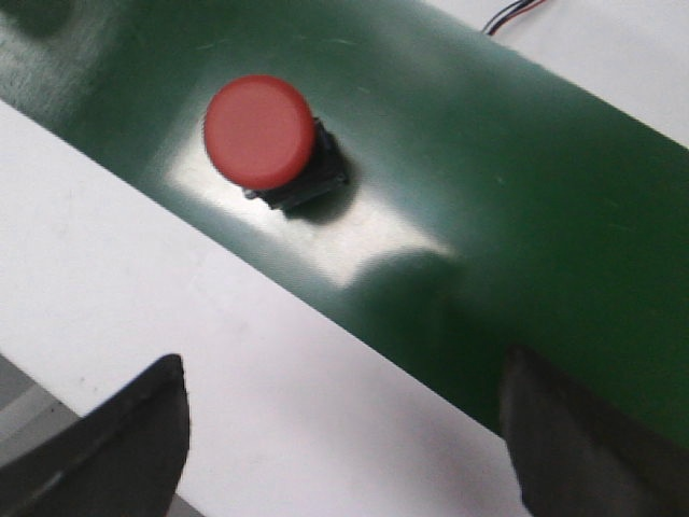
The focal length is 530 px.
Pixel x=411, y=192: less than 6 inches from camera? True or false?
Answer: False
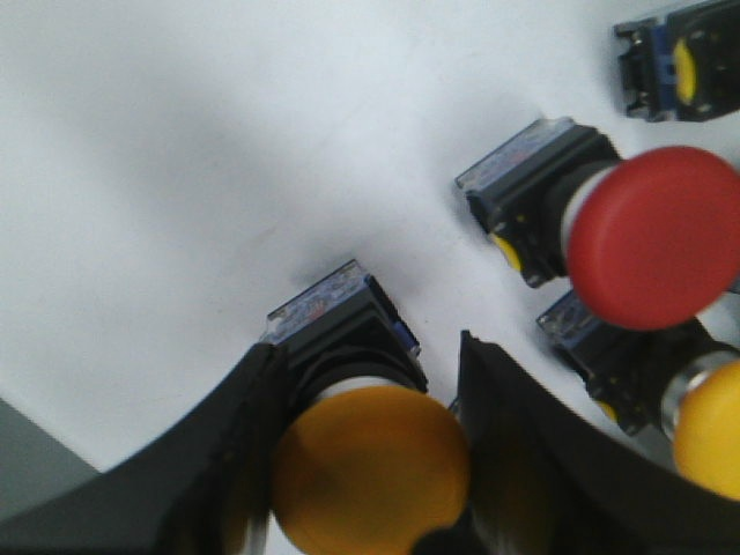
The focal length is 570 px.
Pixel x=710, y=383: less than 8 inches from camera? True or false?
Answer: True
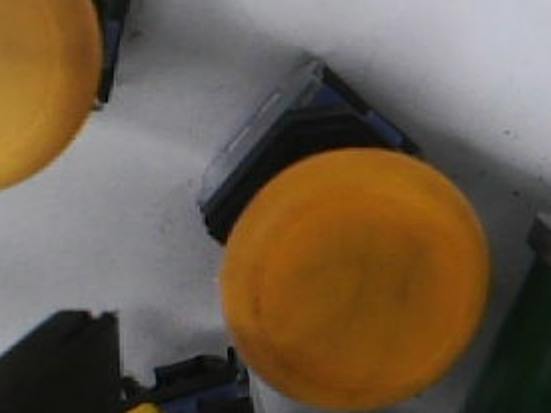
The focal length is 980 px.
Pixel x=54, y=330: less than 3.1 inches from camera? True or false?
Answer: False
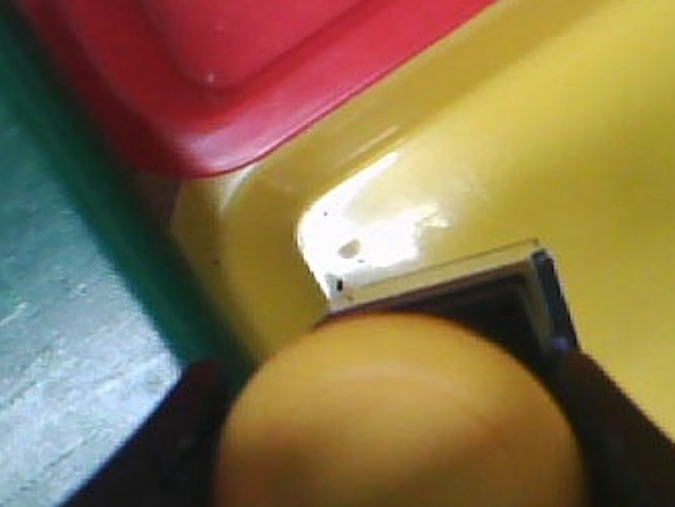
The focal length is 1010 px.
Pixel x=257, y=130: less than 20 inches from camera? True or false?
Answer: True
